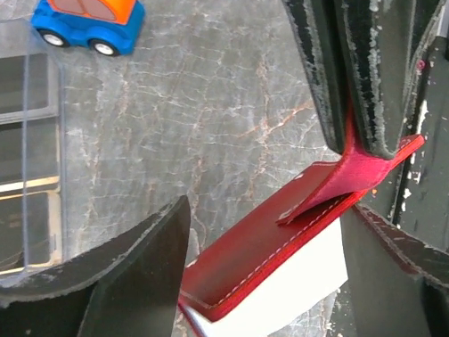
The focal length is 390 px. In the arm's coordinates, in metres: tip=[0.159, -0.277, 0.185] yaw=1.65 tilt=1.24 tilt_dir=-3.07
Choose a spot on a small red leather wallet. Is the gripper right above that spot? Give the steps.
Small red leather wallet: pixel (270, 267)
Where the gripper would land: (264, 205)
Error right in the picture ≈ 0.001 m
Error up in the picture ≈ -0.025 m
Picture right, in the arm's axes = (cos(yaw), sin(yaw)) = (cos(1.65), sin(1.65)) = (-0.079, 0.997)
Picture up, in the arm's axes = (-sin(yaw), cos(yaw)) = (-0.997, -0.079)
Move = error right × picture right + error up × picture up = 0.001 × (-0.079, 0.997) + (-0.025) × (-0.997, -0.079) = (0.025, 0.003) m
Target = tip + move = (0.159, -0.277) + (0.025, 0.003) = (0.184, -0.274) m
Length of the move = √(0.025² + 0.003²) = 0.025 m
Lined up (within 0.02 m)? 0.025 ≥ 0.02, so no
